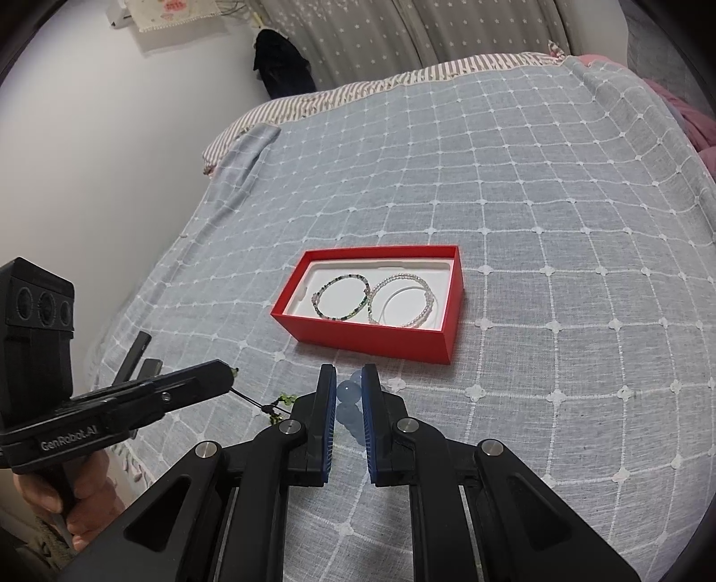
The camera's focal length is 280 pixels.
**Question:** 10 cm: is the red box at <371, 335> farther than that from the camera?
**Answer:** yes

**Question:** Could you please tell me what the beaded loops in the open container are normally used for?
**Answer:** They look like bracelets, which are normally worn around the wrist as jewellery.

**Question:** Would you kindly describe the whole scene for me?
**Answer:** A bed or similar surface is covered with a grey cloth that has a white grid pattern, and an open red box with beaded loops inside sits on it. Black gripper jaws hold some pale blue beads in the foreground, while another black device is held by a hand on the left. A patterned curtain and a pale wall are visible in the background.

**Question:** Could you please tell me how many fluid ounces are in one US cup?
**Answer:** There are 8 US fluid ounces in one US cup.

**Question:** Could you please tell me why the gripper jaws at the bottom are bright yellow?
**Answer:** They're actually black.

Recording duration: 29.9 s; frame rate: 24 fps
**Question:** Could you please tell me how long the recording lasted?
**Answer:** The recording lasted 29.9 s.

